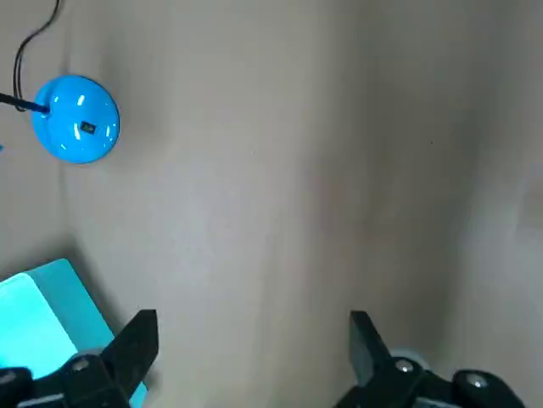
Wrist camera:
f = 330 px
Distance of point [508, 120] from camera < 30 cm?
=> Nope.
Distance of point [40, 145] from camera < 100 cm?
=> Yep.
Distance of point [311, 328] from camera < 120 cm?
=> Yep.
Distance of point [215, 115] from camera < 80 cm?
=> Yep.
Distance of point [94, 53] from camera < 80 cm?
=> Yep.
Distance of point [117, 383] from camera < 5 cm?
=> Nope.
